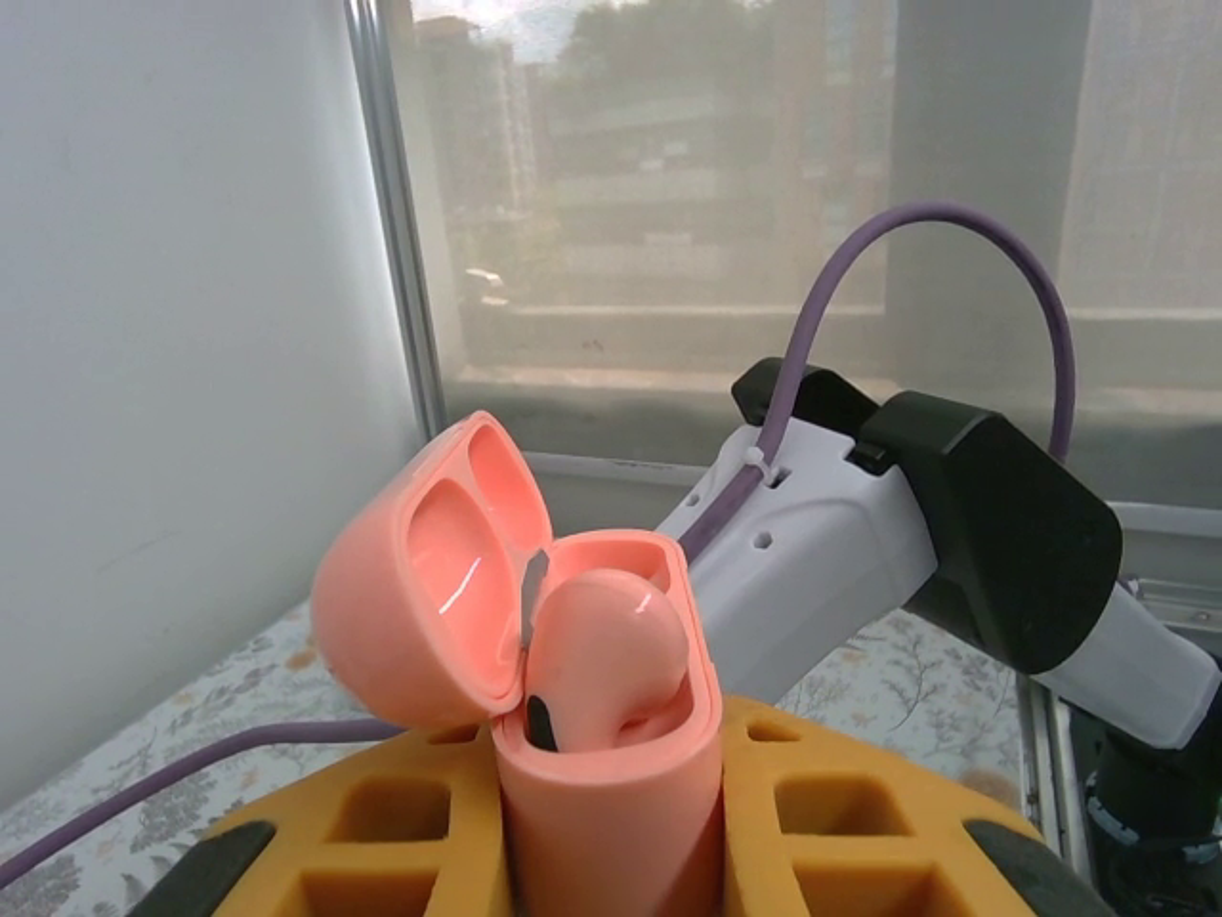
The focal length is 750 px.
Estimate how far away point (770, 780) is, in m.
0.07
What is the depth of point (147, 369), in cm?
69.1
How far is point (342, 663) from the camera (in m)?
0.06
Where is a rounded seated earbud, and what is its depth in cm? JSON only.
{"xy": [608, 644], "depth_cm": 6.6}
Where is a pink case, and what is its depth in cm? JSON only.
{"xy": [417, 587], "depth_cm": 5.9}
